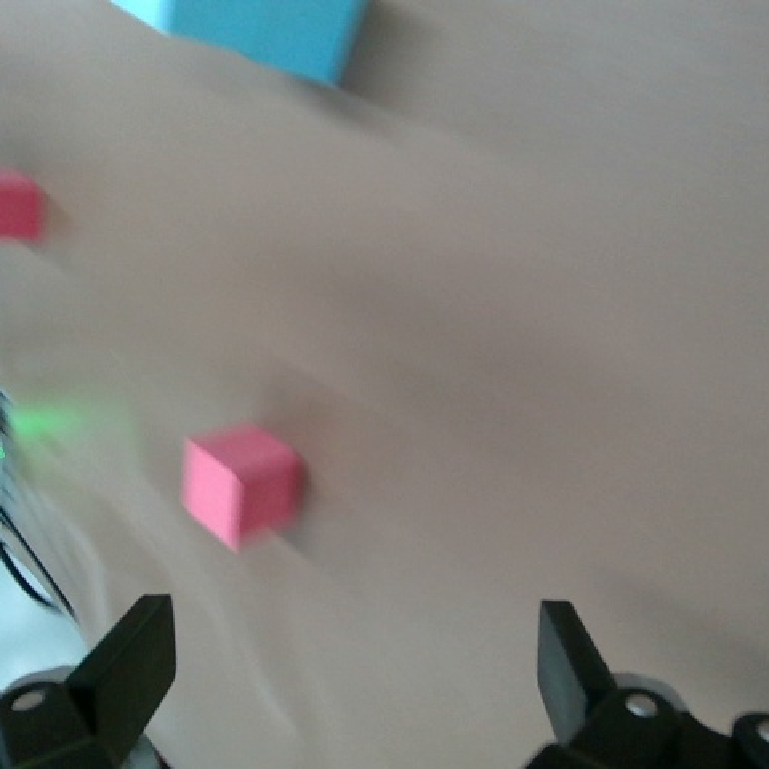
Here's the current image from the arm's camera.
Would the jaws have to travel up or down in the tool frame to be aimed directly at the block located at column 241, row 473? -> In the gripper's frame, pointing straight at the block located at column 241, row 473 requires the gripper to move down.
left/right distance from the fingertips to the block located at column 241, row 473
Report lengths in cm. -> The TCP must translate sideways to align with the block located at column 241, row 473, by 10.1 cm left.
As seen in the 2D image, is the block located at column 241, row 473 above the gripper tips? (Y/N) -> Y.
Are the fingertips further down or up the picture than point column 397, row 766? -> In the picture, the fingertips appear further up.
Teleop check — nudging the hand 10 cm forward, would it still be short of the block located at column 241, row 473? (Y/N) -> Y.
